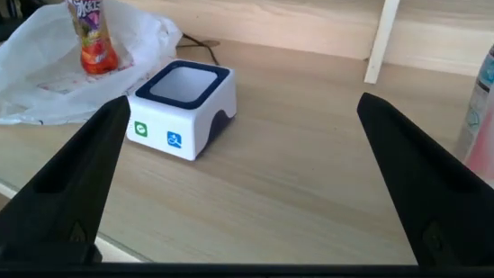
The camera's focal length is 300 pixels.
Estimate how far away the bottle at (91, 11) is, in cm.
47.8
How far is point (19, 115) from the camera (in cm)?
36.8
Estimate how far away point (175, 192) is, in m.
0.302
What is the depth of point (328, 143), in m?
0.356
